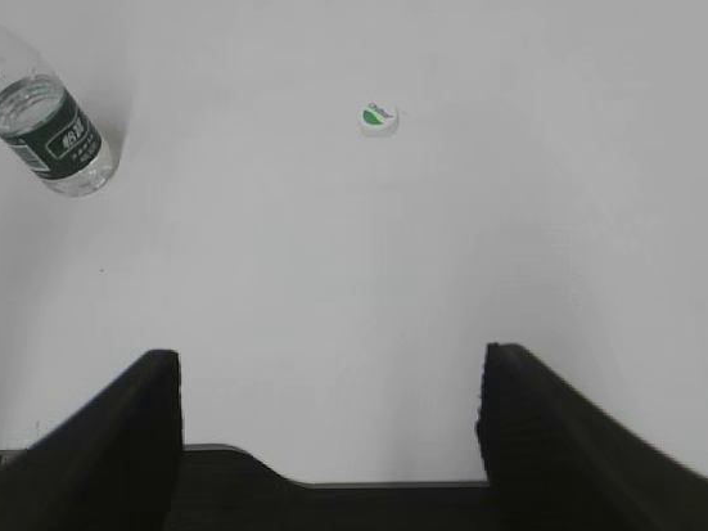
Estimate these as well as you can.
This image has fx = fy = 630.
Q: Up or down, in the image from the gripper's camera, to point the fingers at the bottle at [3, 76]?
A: Up.
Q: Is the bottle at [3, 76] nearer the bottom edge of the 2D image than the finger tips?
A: No.
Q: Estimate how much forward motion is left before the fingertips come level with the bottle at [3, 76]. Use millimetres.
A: 335 millimetres.
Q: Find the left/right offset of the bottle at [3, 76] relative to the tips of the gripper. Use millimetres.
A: 209 millimetres to the left.
